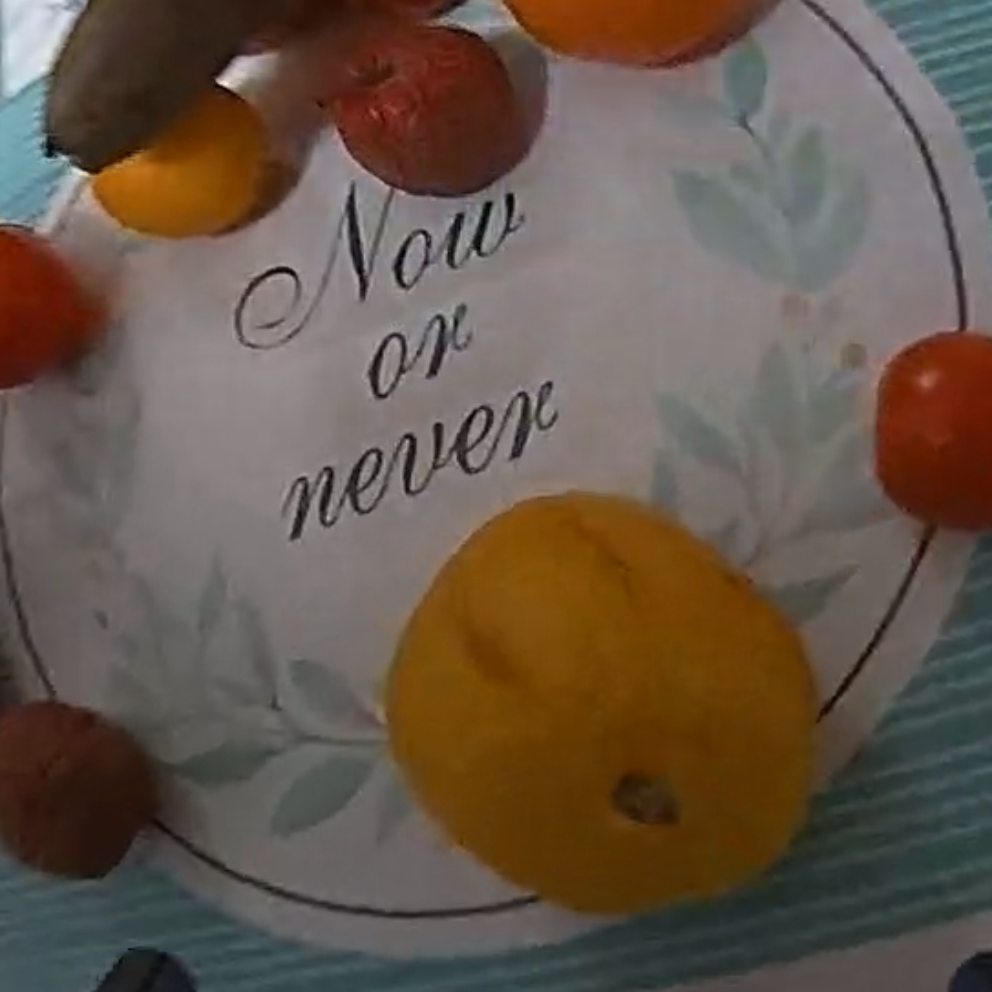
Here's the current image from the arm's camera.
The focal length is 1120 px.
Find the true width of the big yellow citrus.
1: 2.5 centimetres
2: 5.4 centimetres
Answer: 2
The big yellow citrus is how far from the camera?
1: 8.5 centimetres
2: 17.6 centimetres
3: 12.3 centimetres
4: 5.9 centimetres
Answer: 3
